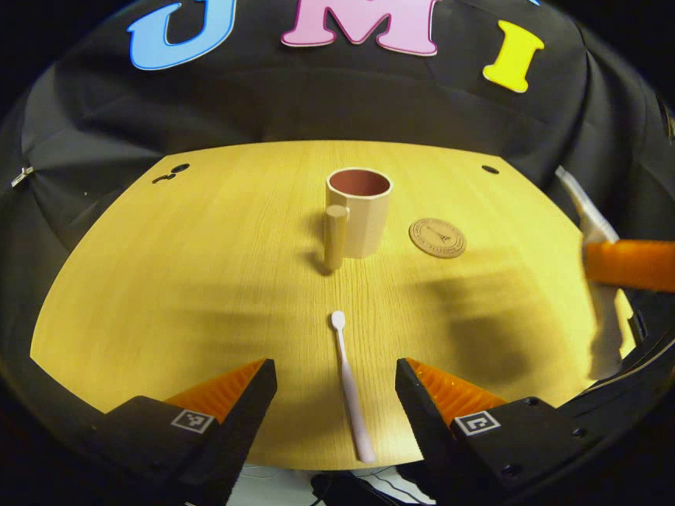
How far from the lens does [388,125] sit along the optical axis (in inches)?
22.39

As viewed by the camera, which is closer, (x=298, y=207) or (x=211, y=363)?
(x=211, y=363)

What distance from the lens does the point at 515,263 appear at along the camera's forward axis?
0.324 meters

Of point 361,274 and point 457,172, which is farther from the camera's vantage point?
point 457,172

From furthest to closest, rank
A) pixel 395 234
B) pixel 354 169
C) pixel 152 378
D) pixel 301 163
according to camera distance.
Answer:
pixel 301 163 → pixel 395 234 → pixel 354 169 → pixel 152 378

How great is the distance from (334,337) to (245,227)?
230mm

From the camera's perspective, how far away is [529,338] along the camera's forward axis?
9.11 inches

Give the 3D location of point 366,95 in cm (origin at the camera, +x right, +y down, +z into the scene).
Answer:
(7.0, -43.4, 48.8)

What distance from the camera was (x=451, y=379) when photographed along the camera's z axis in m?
0.108

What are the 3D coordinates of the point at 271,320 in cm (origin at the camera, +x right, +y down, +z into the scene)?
(-7.1, 8.3, 25.3)

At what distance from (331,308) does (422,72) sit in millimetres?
615

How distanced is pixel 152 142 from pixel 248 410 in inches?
31.33

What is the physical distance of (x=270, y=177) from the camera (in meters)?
0.471

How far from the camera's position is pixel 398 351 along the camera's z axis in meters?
0.232

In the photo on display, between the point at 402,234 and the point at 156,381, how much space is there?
1.283ft

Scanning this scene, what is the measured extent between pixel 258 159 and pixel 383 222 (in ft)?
1.305

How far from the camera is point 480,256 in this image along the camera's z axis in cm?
33.3

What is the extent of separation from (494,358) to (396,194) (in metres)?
0.346

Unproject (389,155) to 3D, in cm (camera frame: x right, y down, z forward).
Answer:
(12.9, -27.9, 57.3)

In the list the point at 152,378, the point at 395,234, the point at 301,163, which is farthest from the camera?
the point at 301,163

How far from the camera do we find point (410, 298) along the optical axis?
28.1 cm

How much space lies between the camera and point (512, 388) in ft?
0.610
